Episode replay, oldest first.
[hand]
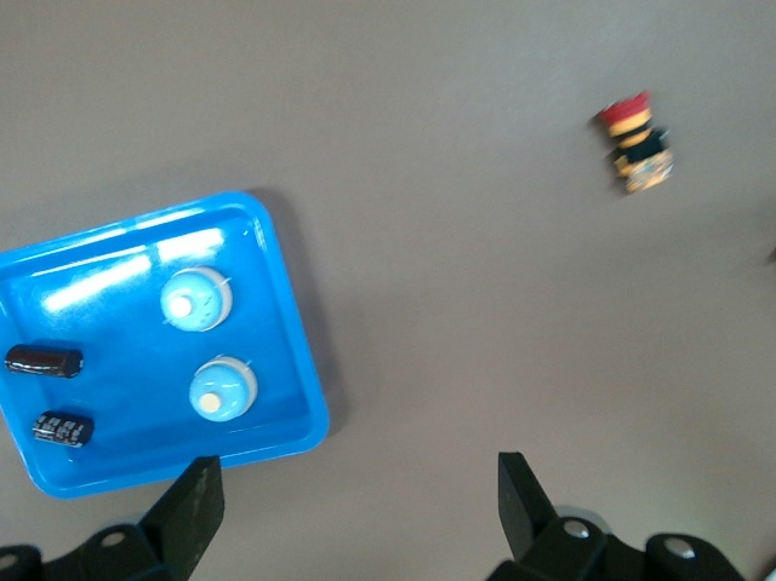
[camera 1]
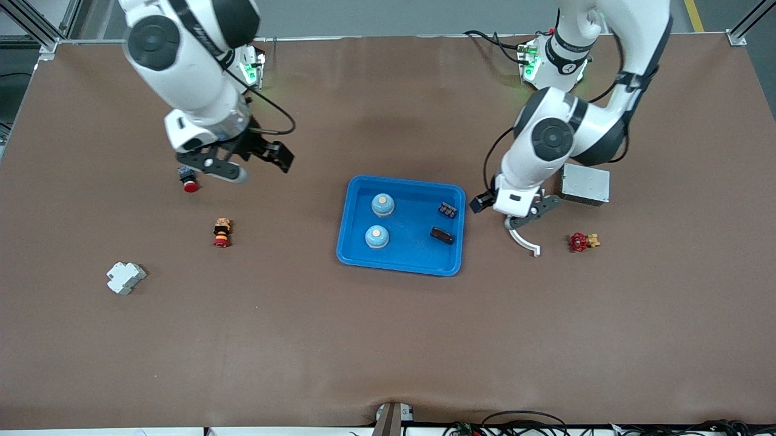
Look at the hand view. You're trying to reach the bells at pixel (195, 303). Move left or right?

left

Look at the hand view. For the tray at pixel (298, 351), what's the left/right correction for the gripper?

left 7.4 centimeters

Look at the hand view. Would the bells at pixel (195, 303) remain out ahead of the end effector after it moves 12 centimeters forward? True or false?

true

